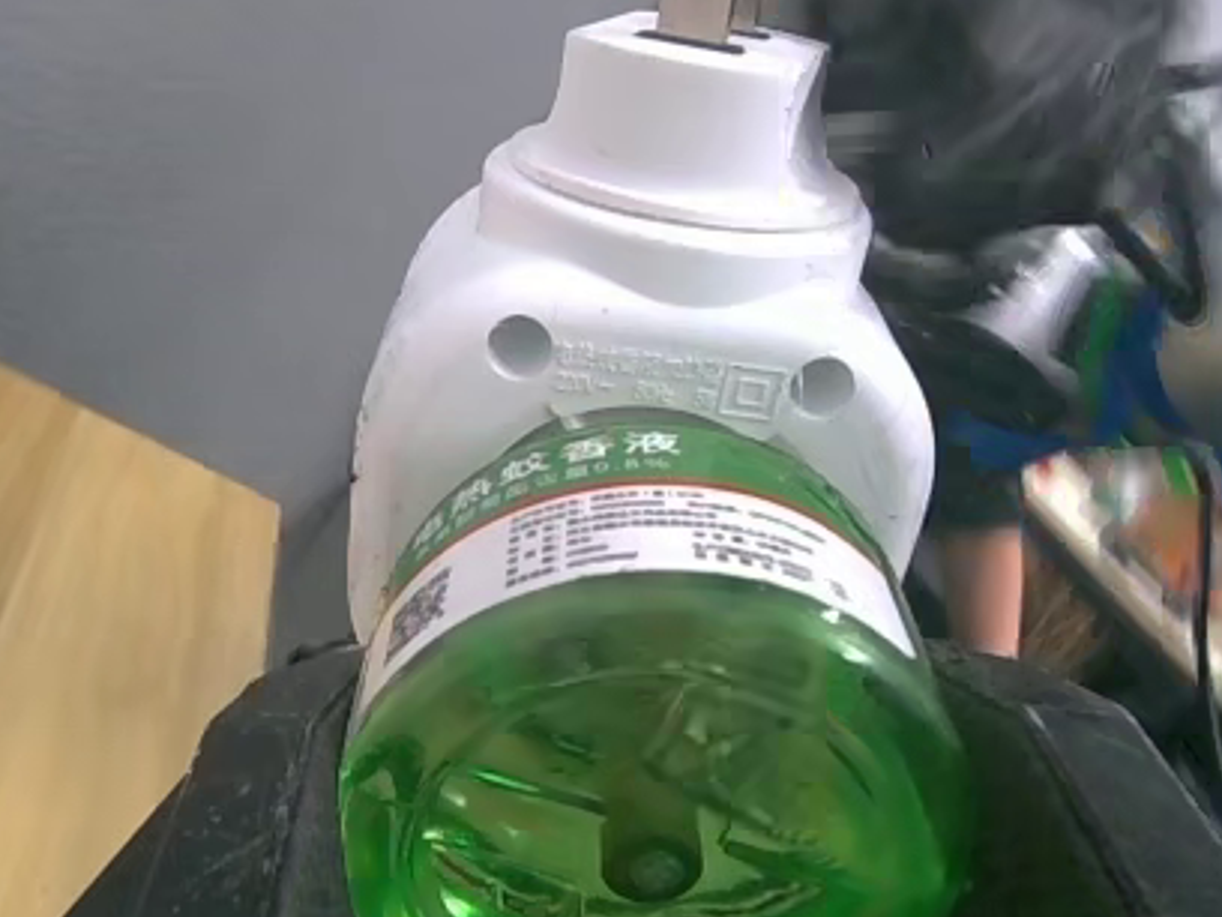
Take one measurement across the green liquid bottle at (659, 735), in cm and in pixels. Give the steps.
Actual size ≈ 3.8 cm
Edge pixels: (351, 735), (953, 735)
Size in the image = 953 − 351 = 602 px
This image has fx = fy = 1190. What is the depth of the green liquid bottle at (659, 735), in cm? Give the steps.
Distance from the camera = focal length × actual size / size in the image = 1190 × 3.8 / 602 = 7.5 cm
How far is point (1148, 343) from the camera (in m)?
0.29
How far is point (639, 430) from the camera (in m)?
0.09
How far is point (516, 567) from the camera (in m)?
0.08
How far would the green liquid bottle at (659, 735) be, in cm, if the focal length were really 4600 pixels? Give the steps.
Distance from the camera = focal length × actual size / size in the image = 4600 × 3.8 / 602 = 29.0 cm
